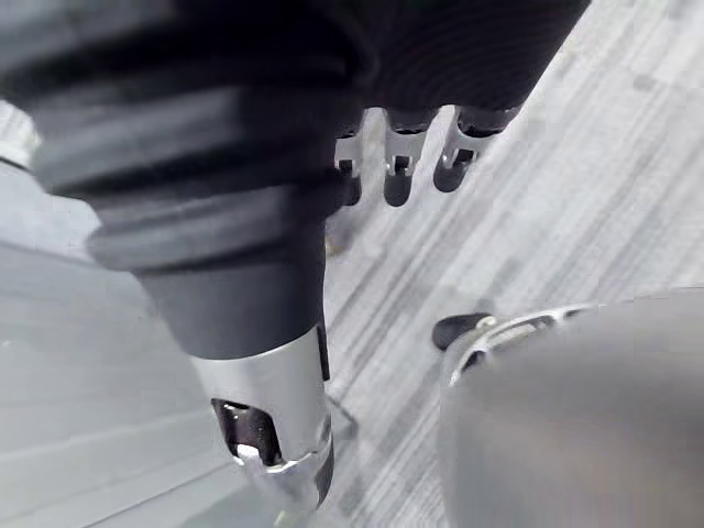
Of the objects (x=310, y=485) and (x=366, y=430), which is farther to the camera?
(x=366, y=430)

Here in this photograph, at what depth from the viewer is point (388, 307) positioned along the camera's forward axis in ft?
1.99

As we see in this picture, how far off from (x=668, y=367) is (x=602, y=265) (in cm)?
51.1

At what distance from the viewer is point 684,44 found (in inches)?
19.91

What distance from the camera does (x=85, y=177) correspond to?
0.162 ft

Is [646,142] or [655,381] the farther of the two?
[646,142]

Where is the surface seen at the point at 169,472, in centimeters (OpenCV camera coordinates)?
(-15.4, 17.5, 29.6)

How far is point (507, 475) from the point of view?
0.10m

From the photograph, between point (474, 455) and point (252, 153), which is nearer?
point (252, 153)

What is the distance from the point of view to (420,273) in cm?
59.6

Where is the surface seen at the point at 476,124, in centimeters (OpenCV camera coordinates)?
(4.8, -5.4, 11.9)

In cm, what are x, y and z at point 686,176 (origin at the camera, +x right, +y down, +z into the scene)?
(50.7, -14.7, 48.2)

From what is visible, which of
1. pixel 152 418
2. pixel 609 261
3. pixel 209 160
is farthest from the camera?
pixel 609 261

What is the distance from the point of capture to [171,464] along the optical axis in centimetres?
30.4

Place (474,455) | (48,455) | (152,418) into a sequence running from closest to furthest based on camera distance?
(474,455), (48,455), (152,418)

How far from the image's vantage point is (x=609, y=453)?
86 millimetres

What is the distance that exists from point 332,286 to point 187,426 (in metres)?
0.35

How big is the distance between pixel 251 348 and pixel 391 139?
0.378 feet

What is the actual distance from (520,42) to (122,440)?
38.1 cm

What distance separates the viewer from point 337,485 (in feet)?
1.93

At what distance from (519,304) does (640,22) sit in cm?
50.9

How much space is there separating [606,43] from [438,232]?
0.41 m

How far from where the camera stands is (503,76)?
0.278 ft
